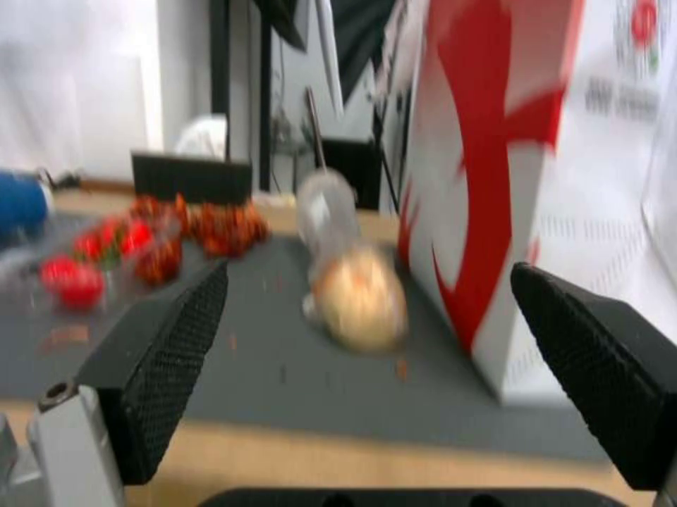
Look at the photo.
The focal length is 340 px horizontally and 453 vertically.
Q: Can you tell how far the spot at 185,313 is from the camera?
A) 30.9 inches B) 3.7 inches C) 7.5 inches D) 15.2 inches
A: B
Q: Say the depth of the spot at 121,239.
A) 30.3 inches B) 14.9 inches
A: B
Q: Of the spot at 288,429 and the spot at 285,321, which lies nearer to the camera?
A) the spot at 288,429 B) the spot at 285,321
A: A
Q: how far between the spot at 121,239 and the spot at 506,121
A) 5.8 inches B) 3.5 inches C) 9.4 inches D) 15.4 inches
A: D
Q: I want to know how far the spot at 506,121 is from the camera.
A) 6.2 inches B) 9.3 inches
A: B
